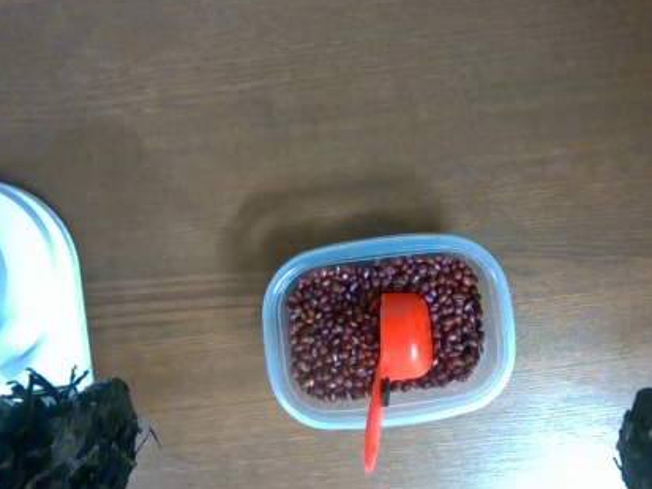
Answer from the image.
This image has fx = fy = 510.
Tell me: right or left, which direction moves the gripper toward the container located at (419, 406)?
right
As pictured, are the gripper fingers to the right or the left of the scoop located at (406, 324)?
left
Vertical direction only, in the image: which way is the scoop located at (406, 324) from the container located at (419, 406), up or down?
up
